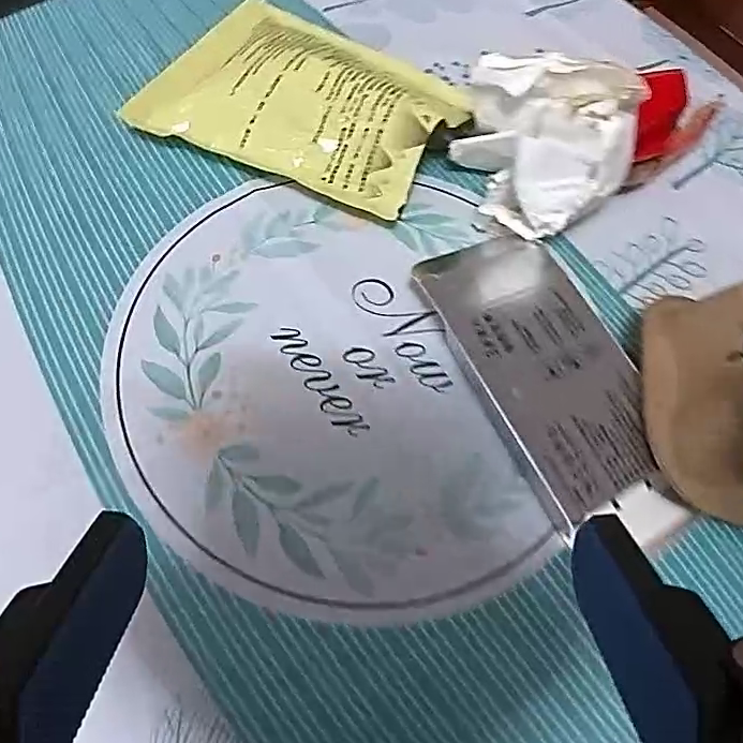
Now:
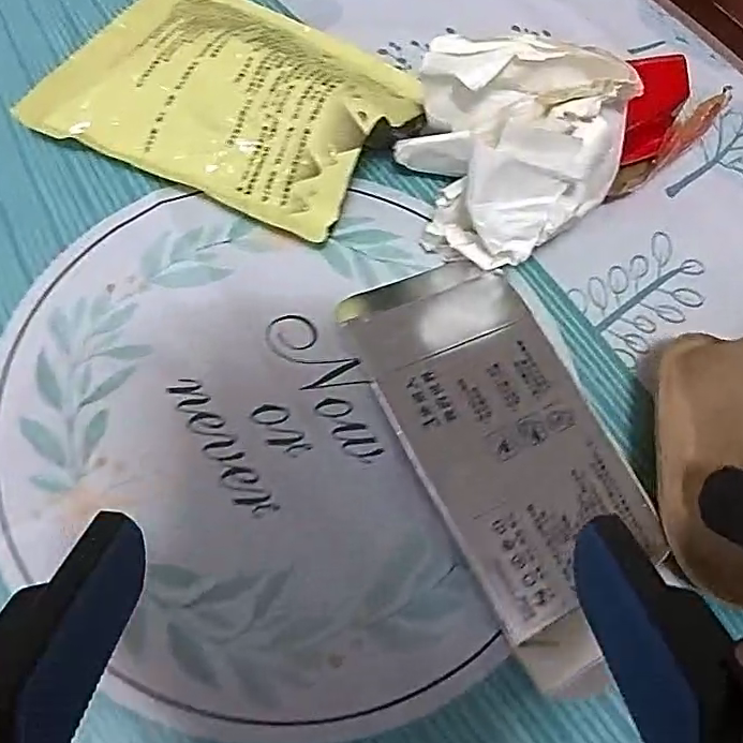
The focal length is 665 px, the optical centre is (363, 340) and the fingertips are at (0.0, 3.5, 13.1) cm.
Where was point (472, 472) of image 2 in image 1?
[528, 394]
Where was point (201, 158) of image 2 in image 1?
[289, 153]
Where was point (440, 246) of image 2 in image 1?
[489, 224]
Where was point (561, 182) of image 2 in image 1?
[587, 165]
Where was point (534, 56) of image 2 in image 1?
[562, 69]
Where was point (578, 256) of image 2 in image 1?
[600, 235]
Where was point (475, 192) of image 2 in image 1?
[521, 173]
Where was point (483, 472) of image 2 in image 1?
[537, 393]
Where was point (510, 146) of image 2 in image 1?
[547, 137]
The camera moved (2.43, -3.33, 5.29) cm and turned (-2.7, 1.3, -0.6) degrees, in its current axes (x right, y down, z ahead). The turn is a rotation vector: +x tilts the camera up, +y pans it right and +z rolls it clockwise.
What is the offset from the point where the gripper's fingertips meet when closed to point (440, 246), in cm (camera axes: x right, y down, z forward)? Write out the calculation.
In image 1: (489, 224)
Lens distortion: small
Corrected for the turn = (489, 224) rotated by (2.7, -1.3, 0.6) degrees = (476, 193)
Parallax in y = 193 - 246 = -53 px
Pixels from centre = 193 - 340 = -147 px
Depth = (focal length * move down - pixels from centre * move ahead) / parallax = (665 * (-3.33) - (-147) * 5.29) / (-53) = (-2214.45 - (-777.63)) / (-53) = -1436.82 / (-53) = 27.1 cm
Right of the camera = (x - centre x) * depth / focal length = (440 - 363) * 27.1 / 665 = 3.1 cm
Down from the camera = (y - centre y) * depth / focal length = (246 - 340) * 27.1 / 665 = -3.8 cm
From the fingertips = (right, down, depth) - fingertips = (3.1, -3.8, 27.1) - (0.0, 3.5, 13.1) = (3.1, -7.3, 14.0) cm
Is that point where the fingertips would close? no
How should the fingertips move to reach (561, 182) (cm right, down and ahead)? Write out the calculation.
In image 1: (587, 165)
Lens distortion: too large to triangulate
Depth by eye ~ 21.2 cm
Right of the camera ~ 6.6 cm
Down from the camera ~ -5.3 cm
From the fingertips = (right, down, depth) - fingertips = (6.6, -5.3, 21.2) - (0.0, 3.5, 13.1) = (6.6, -8.8, 8.1) cm
Is that point where the fingertips would close? no
